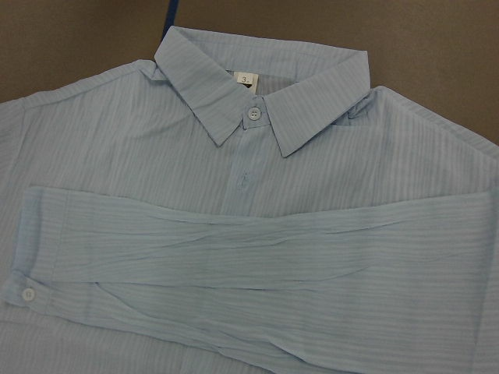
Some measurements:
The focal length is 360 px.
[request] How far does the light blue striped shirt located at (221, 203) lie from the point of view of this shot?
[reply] About 0.343m.
